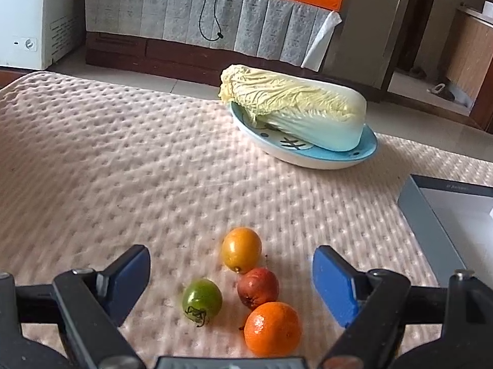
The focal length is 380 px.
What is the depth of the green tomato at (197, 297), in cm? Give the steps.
Real size ≈ 2.9 cm
Edge pixels: (186, 285), (215, 316)
Apparent size = √((215 - 186)² + (316 - 285)²) = 42 px
Distance = focal length · real size / apparent size = 380 · 2.9 / 42 = 26.2 cm
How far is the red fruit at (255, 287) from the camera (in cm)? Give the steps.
Real size ≈ 3.1 cm
Edge pixels: (237, 295), (277, 280)
Apparent size = √((277 - 237)² + (295 - 280)²) = 43 px
Distance = focal length · real size / apparent size = 380 · 3.1 / 43 = 27.4 cm
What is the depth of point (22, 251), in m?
0.26
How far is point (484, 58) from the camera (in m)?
2.52
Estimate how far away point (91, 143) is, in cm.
40.8
